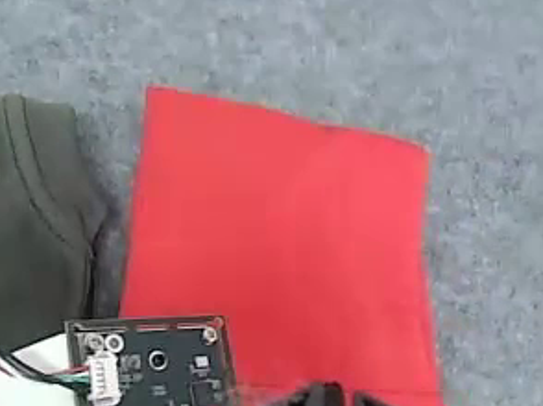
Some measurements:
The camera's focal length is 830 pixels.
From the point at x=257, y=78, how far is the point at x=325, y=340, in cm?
They're about 15.2 cm apart.
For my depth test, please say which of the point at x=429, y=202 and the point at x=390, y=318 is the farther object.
The point at x=429, y=202, by depth.
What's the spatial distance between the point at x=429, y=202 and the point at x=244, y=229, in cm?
Straight line: 12.4 cm.
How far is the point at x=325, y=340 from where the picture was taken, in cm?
35.5 cm, roughly.
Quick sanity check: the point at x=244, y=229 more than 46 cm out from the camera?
Nope.
